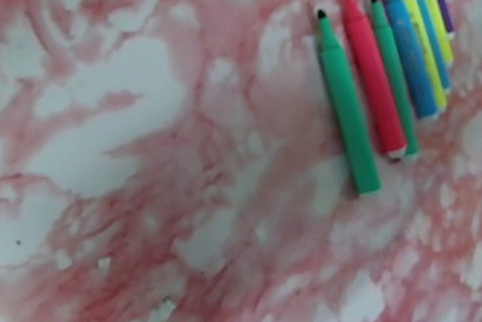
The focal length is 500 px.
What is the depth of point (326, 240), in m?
0.294
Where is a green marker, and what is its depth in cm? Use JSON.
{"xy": [378, 15], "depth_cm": 35.1}
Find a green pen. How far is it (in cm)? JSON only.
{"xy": [339, 80], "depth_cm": 30.7}
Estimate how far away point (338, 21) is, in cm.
33.0
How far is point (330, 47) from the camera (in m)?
0.306
